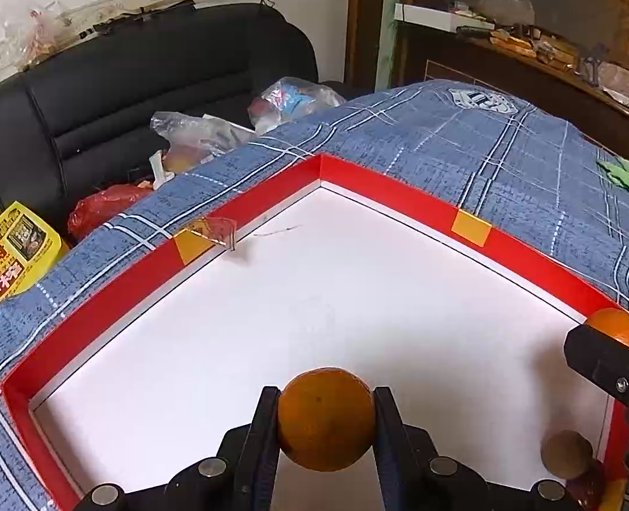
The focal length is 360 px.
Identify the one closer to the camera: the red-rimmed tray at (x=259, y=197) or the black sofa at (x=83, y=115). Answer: red-rimmed tray
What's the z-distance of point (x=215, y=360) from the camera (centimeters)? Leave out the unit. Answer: 16.4
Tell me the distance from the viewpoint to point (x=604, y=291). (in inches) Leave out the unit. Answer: 8.4
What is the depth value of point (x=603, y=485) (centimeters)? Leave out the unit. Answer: 9.8
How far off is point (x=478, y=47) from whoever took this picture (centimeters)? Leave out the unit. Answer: 77.5
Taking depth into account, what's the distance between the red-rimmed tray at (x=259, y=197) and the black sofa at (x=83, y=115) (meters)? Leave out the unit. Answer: 0.849
